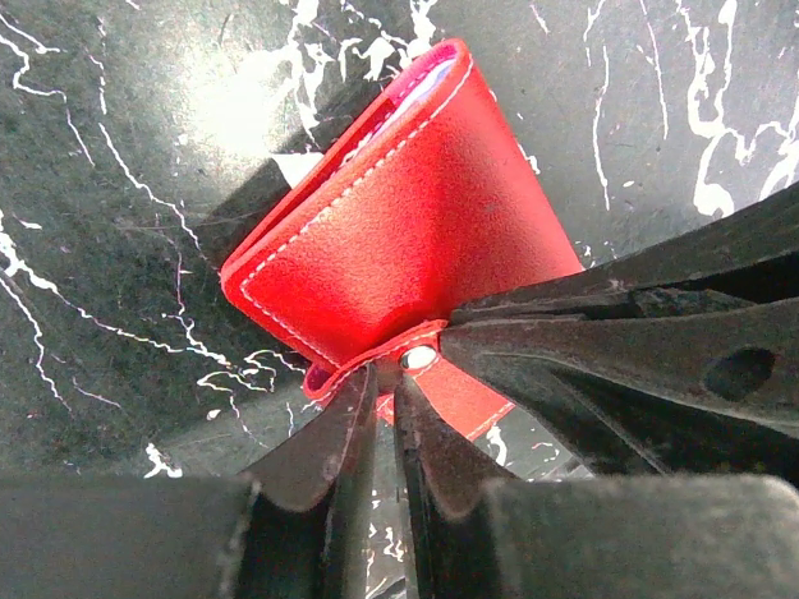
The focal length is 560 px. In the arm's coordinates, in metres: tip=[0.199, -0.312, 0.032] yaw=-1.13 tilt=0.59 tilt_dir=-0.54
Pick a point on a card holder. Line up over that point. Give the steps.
Card holder: at (417, 229)
Where the gripper would land: (381, 377)
Gap right in the picture ≈ 0.009 m
Gap up in the picture ≈ 0.042 m
Picture right, in the arm's axes = (cos(yaw), sin(yaw)) = (cos(-1.13), sin(-1.13)) = (0.427, -0.904)
Picture up, in the arm's axes = (-sin(yaw), cos(yaw)) = (0.904, 0.427)
Move = gap right × picture right + gap up × picture up = 0.009 × (0.427, -0.904) + 0.042 × (0.904, 0.427) = (0.042, 0.010) m
Goal = tip + move = (0.199, -0.312) + (0.042, 0.010) = (0.241, -0.302) m
Length of the move = √(0.042² + 0.010²) = 0.043 m
Lined up before the move (within 0.02 m)? 0.043 ≥ 0.02, so no
